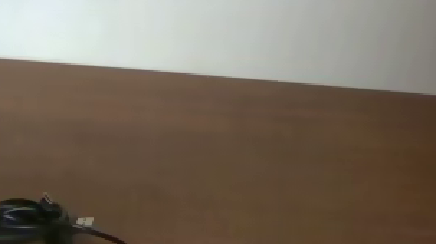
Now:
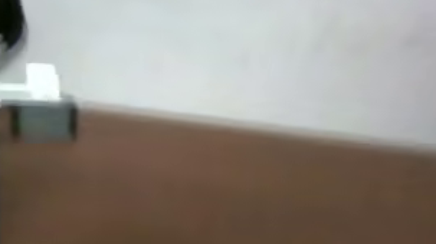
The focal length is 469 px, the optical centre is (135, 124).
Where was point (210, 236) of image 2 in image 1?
[74, 174]
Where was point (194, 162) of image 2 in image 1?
[59, 105]
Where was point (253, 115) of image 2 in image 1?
[121, 58]
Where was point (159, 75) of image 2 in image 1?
[19, 17]
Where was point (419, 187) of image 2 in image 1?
[275, 117]
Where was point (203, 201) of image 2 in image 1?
[67, 141]
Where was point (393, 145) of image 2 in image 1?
[252, 82]
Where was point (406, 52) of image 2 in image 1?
out of view
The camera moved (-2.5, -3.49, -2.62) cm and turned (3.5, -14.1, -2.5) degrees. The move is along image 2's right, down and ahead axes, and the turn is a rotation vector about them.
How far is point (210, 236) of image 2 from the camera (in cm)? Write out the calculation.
Same point in image 1: (74, 174)
Lens distortion: small
With the camera's turn undone = (74, 174) rotated by (-3.5, 14.1, 2.5) degrees = (187, 203)
Shift in y = 203 - 236 = -33 px
Pixels from centre = 203 - 124 = 79 px
Depth = (focal length · move down - pixels from centre · move ahead) / shift = (469 · (-3.49) - 79 · (-2.62)) / (-33) = (-1636.81 - (-206.98)) / (-33) = -1429.83 / (-33) = 43.3 cm
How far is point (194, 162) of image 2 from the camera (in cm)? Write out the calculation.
Same point in image 1: (59, 105)
Lens distortion: small
With the camera's turn undone = (59, 105) rotated by (-3.5, 14.1, 2.5) degrees = (175, 133)
Shift in y = 133 - 162 = -29 px
Pixels from centre = 133 - 124 = 9 px
Depth = (focal length · move down - pixels from centre · move ahead) / shift = (469 · (-3.49) - 9 · (-2.62)) / (-29) = (-1636.81 - (-23.58)) / (-29) = -1613.23 / (-29) = 55.6 cm
